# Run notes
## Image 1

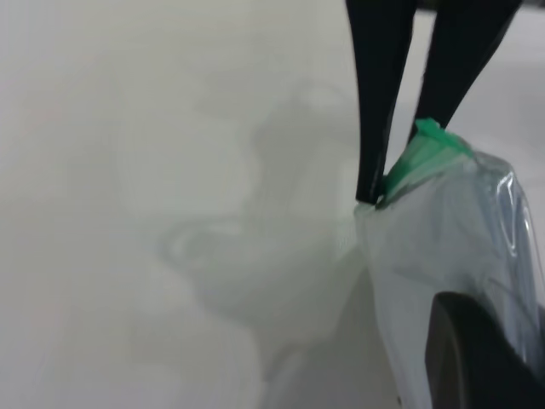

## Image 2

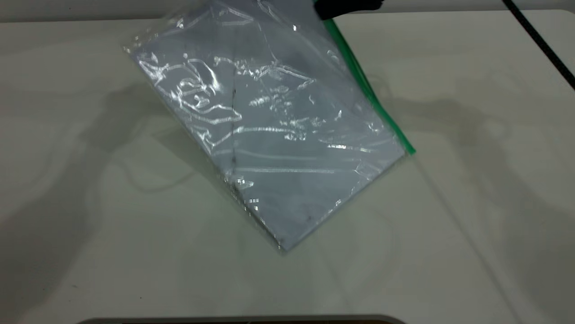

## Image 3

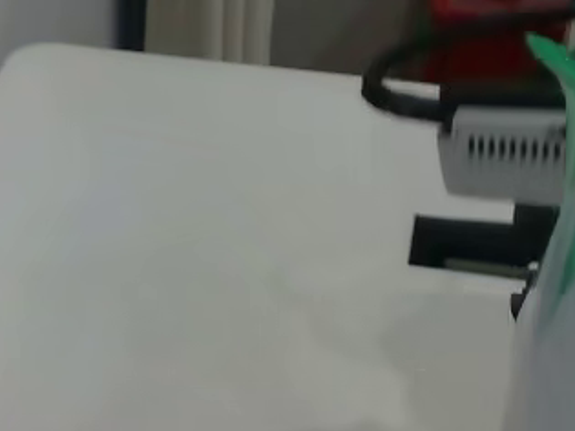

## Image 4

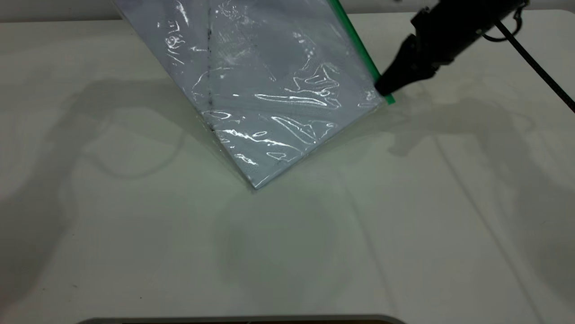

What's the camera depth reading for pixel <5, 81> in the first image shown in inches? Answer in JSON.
{"value_in": 18.3}
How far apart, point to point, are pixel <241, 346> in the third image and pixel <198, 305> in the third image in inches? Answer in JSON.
{"value_in": 1.5}
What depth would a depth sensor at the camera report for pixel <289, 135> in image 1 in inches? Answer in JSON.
{"value_in": 18.2}
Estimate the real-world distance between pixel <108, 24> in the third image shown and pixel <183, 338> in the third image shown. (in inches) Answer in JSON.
{"value_in": 23.3}
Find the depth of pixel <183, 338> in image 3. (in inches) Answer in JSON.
{"value_in": 21.6}
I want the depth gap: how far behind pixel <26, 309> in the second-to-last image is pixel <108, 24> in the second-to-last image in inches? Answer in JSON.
{"value_in": 20.4}
